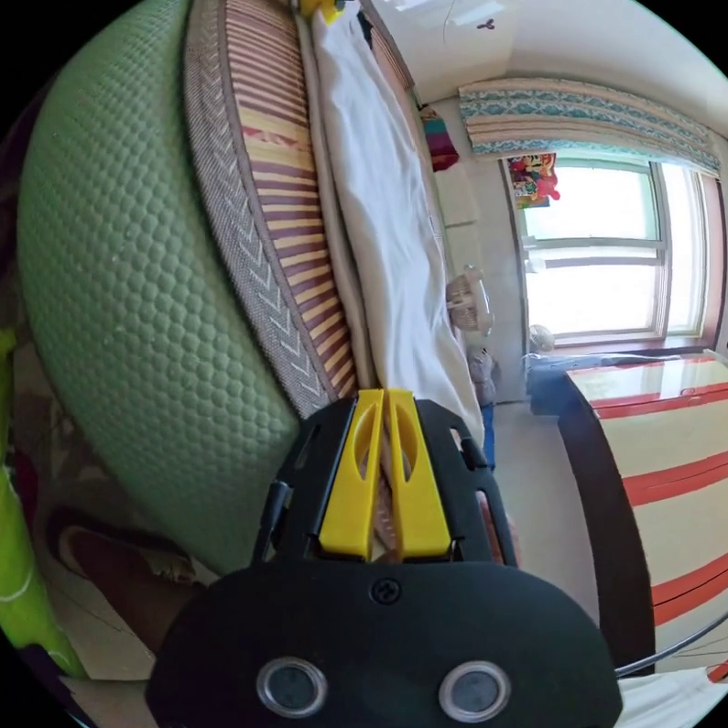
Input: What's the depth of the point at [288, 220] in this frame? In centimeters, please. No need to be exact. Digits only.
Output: 16
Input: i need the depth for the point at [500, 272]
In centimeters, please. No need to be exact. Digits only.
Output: 181
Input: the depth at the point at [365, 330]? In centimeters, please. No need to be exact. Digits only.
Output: 22
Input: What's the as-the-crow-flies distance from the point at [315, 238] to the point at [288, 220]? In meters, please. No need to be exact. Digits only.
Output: 0.03
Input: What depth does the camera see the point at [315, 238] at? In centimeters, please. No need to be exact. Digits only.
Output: 19
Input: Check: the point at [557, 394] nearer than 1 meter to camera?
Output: no
